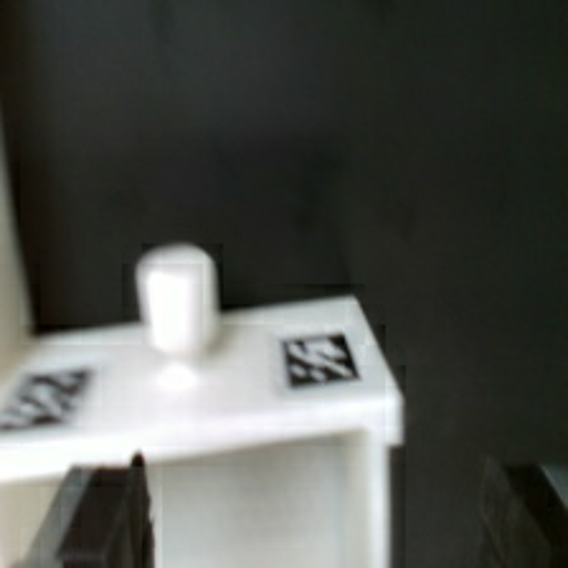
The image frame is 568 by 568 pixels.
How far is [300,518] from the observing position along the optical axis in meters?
0.154

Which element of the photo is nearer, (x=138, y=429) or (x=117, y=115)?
(x=138, y=429)

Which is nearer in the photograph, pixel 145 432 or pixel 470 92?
pixel 145 432

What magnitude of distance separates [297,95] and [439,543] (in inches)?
4.59

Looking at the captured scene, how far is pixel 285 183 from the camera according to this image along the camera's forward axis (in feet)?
0.435

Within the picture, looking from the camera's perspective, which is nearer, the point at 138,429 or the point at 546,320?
the point at 138,429

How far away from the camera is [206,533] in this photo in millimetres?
152

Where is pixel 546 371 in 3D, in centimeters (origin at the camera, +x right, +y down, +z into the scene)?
(9.9, 2.0, 15.3)

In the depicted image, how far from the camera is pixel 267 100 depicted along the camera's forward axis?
127 millimetres

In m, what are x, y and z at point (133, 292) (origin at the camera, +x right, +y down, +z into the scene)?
(-0.052, 0.003, 0.136)

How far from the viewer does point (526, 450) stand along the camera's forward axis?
15.9 cm

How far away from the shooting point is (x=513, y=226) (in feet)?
0.464

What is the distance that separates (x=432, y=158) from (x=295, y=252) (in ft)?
0.161

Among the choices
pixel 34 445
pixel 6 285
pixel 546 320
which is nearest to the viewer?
pixel 34 445

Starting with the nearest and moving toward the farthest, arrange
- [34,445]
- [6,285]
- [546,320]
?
[34,445]
[6,285]
[546,320]

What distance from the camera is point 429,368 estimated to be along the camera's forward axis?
14.9 cm

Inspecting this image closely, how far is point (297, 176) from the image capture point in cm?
13.2

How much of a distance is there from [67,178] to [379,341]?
0.358 ft

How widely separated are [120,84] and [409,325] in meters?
0.107

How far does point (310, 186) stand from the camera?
133 millimetres

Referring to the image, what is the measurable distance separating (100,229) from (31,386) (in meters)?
0.033

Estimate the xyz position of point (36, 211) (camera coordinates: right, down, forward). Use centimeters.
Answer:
(-8.0, -1.2, 12.9)

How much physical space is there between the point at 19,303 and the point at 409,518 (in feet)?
0.484
